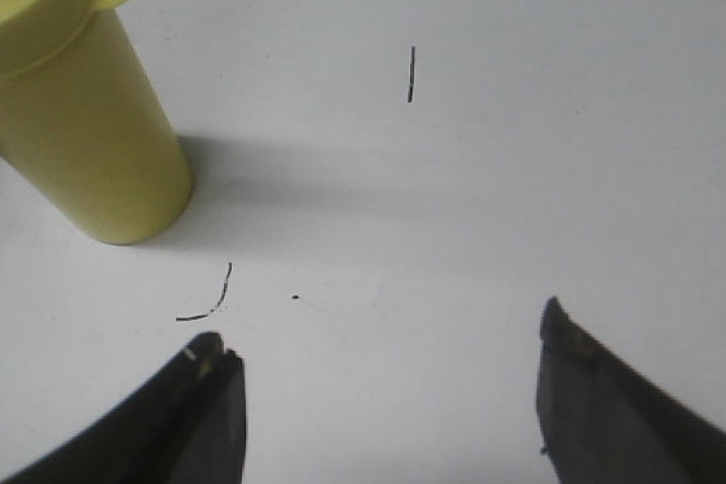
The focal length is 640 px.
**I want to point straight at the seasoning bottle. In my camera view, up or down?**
Up

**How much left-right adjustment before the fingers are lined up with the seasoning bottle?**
0.103 m left

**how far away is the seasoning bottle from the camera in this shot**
0.209 m

